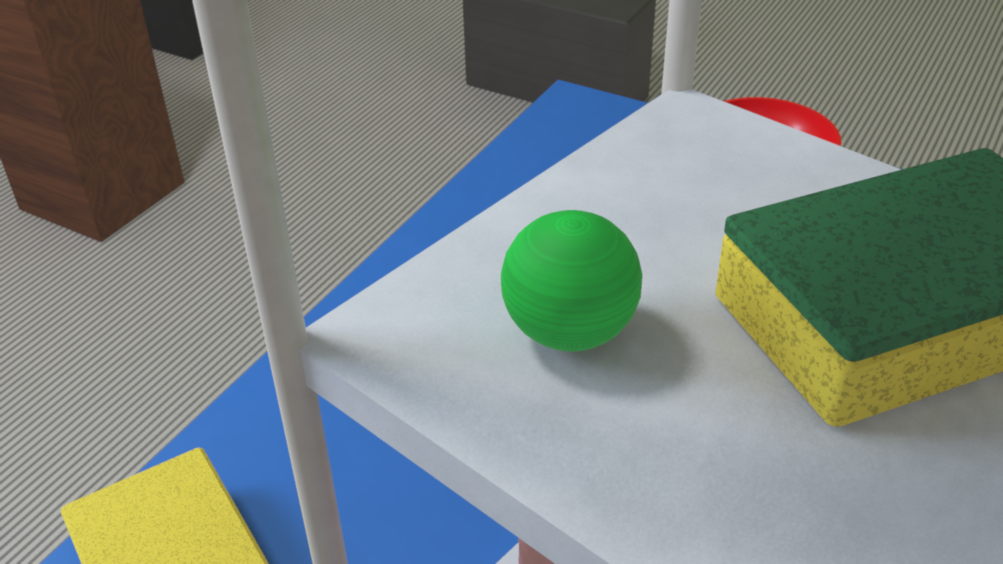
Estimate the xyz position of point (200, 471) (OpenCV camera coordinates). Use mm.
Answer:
(-153, 96, 547)

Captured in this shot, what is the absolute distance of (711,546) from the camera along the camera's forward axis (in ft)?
0.905

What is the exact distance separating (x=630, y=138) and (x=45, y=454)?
130.0 cm

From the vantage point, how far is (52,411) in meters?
1.556

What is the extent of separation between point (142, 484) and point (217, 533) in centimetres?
5.4

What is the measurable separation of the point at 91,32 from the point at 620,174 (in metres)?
1.514

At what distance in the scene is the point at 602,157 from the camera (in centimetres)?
41.7

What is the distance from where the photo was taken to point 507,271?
1.040 ft

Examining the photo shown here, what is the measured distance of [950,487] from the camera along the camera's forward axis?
0.948ft

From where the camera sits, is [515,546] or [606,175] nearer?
[606,175]

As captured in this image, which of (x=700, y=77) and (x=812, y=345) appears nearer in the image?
(x=812, y=345)

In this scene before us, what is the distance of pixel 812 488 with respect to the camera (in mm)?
290

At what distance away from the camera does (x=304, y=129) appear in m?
2.147

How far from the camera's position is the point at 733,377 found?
323 mm

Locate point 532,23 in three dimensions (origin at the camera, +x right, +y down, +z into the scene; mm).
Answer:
(60, -504, 2096)

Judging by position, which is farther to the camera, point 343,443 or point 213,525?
point 343,443

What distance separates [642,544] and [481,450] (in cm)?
5.3

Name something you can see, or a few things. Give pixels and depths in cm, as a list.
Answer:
- ball (571, 280): 30.4 cm
